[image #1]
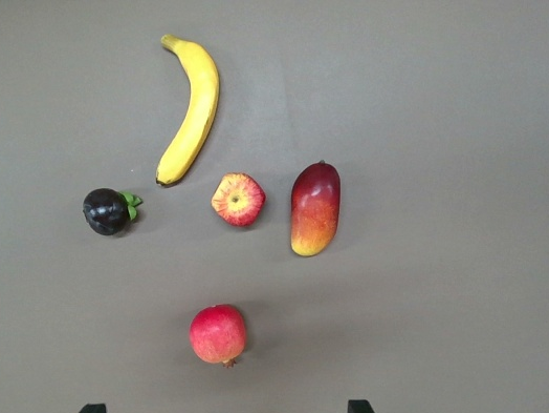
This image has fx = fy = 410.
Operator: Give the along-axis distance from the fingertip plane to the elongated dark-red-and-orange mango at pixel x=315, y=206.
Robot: about 13.8 in
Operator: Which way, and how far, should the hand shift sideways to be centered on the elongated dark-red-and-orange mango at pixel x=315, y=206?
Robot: right: 3.3 in
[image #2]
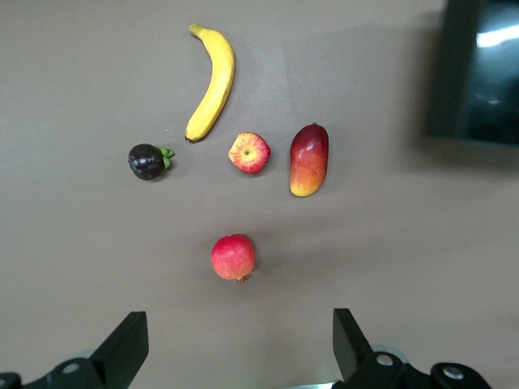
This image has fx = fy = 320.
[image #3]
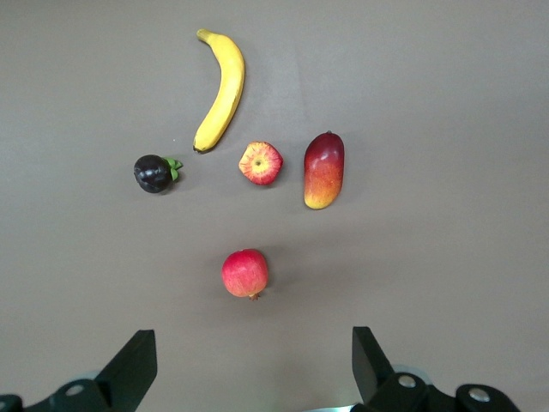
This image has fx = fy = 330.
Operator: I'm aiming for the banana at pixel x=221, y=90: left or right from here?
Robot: left
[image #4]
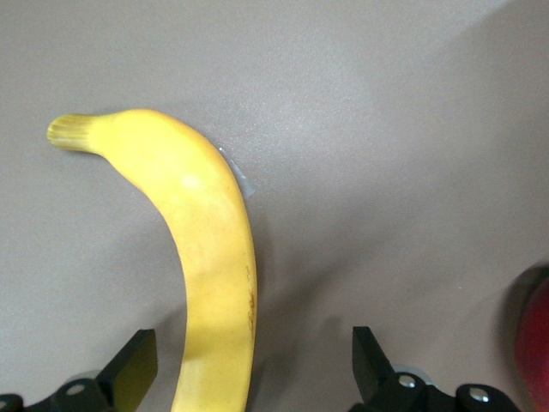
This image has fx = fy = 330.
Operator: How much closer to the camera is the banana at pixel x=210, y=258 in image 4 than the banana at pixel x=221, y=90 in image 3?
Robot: 14.6 in
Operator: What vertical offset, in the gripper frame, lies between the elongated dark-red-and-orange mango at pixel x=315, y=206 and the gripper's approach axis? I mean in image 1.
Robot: up: 3.7 in
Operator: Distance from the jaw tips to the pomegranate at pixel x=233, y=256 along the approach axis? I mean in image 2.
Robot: about 14.2 in
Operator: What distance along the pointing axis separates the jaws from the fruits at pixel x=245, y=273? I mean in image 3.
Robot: about 14.3 in
